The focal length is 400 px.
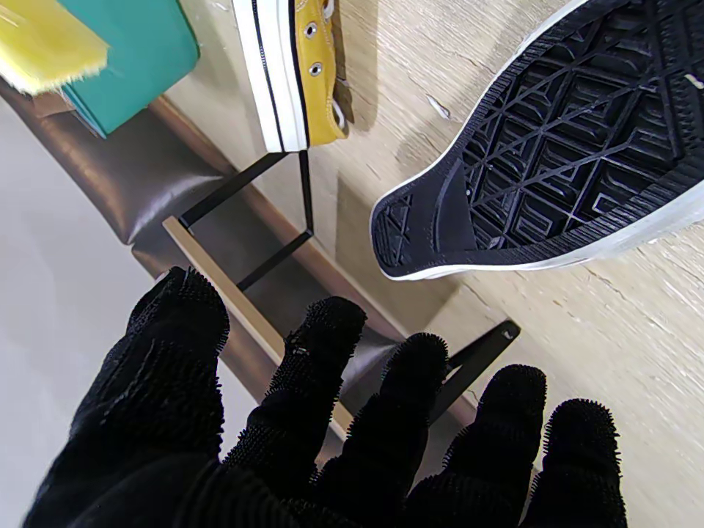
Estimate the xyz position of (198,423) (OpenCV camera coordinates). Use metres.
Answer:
(-0.026, 0.027, 0.066)

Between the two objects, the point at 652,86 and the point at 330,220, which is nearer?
the point at 652,86

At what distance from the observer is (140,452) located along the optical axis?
0.189ft

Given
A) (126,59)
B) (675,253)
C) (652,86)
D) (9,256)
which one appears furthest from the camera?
(9,256)

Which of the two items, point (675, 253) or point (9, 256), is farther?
point (9, 256)

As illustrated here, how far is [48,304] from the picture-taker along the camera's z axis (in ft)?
1.654

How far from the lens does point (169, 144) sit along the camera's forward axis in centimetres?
61.8

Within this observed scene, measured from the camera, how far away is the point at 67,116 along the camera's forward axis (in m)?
0.591

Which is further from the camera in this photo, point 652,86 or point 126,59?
point 126,59

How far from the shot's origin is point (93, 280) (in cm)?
52.9

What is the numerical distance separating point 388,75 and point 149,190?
0.459 meters

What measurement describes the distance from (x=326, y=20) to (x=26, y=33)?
152 millimetres

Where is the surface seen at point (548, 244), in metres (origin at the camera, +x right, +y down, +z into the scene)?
(0.070, -0.007, 0.150)

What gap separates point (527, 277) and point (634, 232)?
16.1 centimetres

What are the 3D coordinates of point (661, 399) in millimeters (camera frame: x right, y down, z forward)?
(195, 86, 262)

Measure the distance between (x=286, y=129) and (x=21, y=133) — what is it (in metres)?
0.532

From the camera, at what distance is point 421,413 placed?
0.120 meters

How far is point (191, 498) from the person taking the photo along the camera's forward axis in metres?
0.047

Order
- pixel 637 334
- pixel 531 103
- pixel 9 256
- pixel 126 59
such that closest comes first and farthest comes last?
pixel 531 103 → pixel 637 334 → pixel 126 59 → pixel 9 256

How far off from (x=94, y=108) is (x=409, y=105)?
330 mm

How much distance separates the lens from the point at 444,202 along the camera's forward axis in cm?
20.6

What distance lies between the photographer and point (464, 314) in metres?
0.382

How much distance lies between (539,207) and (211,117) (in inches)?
21.73
